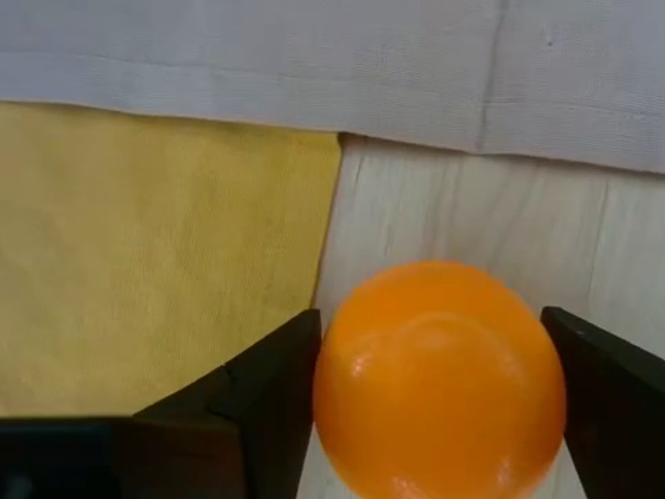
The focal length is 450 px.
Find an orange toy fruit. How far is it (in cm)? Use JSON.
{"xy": [441, 395], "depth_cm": 8.1}
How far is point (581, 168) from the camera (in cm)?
11.9
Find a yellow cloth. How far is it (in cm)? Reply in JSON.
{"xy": [130, 226], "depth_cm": 12.3}
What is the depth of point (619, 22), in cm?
11.8
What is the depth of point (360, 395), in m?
0.083
